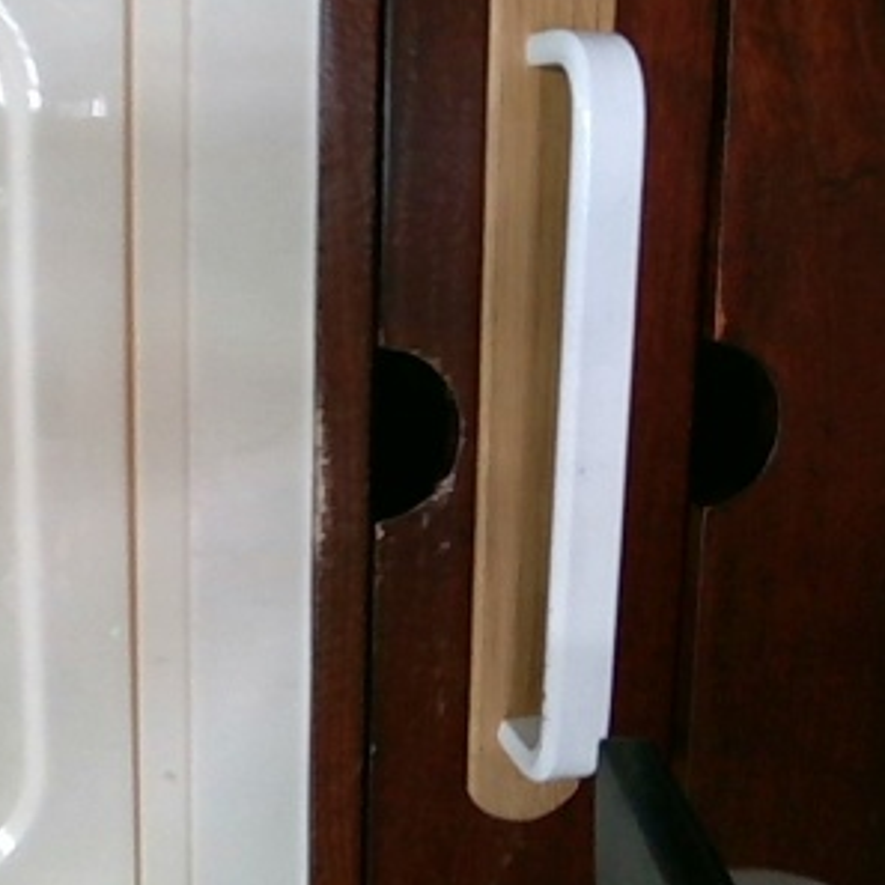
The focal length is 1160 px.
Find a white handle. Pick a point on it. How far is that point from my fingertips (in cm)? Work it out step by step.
Where the fingertips would meet: pixel (259, 708), depth ~ 16.3 cm
White handle: pixel (552, 746), depth ~ 25.2 cm
Ahead = object depth - fingertip depth = 25.2 - 16.3 = 8.9 cm
Right of the fingertips ~ 5.7 cm
Down from the fingertips ~ 3.7 cm
Total distance = sqrt(ahead**2 + right**2 + down**2) = sqrt(8.9**2 + 5.7**2 + 3.7**2) = 11.2 cm
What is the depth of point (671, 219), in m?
0.269
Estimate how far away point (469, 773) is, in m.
0.284
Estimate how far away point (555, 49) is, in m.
0.242
